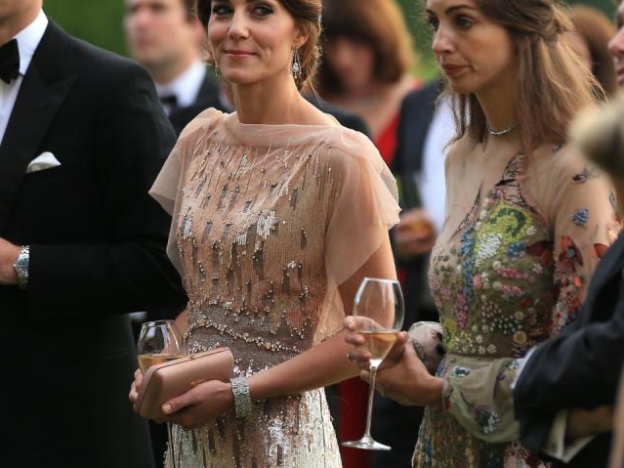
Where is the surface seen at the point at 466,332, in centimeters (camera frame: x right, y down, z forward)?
(41, 26, 804)

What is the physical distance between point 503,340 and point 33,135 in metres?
2.08

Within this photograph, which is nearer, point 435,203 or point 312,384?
point 312,384

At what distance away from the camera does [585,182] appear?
7.70 m

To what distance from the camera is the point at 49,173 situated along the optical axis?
9.35m

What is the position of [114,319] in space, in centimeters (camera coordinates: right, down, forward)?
(-63, 28, 972)

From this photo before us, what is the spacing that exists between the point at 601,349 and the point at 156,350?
1812 millimetres

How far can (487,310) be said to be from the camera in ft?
25.9

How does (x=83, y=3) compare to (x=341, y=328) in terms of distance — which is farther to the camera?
(x=83, y=3)

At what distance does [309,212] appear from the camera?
8258mm

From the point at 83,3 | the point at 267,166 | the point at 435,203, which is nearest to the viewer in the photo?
the point at 267,166

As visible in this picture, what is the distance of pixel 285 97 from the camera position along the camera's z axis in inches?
341

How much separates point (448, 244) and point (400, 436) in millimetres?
3600

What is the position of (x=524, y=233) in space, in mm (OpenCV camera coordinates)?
(553, -2, 7831)

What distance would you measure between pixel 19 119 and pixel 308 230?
59.2 inches

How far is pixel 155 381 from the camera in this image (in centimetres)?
794

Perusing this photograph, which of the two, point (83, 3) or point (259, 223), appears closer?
point (259, 223)

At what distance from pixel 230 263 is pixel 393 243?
184 inches

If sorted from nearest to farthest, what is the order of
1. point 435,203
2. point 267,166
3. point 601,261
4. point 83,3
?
1. point 601,261
2. point 267,166
3. point 435,203
4. point 83,3

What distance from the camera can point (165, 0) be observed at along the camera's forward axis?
16213 millimetres

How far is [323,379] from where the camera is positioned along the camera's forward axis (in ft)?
26.6

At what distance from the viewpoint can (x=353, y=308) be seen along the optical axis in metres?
7.98

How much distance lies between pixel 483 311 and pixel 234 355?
0.81 meters
